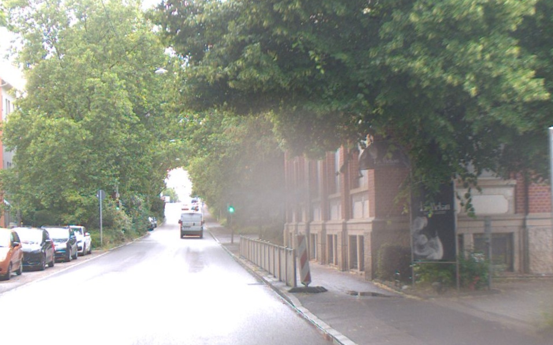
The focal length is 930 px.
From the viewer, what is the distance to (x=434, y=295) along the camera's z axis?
18257 mm

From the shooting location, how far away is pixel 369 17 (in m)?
19.8

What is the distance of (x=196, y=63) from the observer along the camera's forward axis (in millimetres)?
20540

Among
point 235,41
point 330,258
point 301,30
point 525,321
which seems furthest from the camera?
point 330,258

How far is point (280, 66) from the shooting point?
57.4 feet

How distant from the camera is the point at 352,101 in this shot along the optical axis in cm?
1734

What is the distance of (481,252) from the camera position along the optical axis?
62.8ft

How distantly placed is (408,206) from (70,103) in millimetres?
36975

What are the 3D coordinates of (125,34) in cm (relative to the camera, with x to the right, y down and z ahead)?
(-901, -784, 5559)

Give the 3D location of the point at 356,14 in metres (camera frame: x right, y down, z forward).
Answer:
(1.47, -2.80, 17.72)

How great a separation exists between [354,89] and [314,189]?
1881 cm

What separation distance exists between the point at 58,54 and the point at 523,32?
4287 cm

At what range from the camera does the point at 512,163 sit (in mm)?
21046

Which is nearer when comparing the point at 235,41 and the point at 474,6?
the point at 474,6

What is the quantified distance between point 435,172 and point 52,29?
4073cm

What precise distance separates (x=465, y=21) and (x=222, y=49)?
5.09m

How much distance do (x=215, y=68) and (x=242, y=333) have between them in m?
6.44

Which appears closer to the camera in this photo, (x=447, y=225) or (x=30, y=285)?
(x=447, y=225)

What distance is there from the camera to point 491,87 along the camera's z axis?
619 inches

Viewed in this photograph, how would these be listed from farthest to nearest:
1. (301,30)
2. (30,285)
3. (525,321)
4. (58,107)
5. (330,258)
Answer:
(58,107) → (330,258) → (30,285) → (301,30) → (525,321)

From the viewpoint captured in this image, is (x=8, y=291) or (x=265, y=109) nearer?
(x=265, y=109)

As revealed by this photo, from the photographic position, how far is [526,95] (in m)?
15.3

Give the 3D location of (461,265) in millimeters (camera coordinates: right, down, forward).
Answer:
(3682, 1780, 18825)
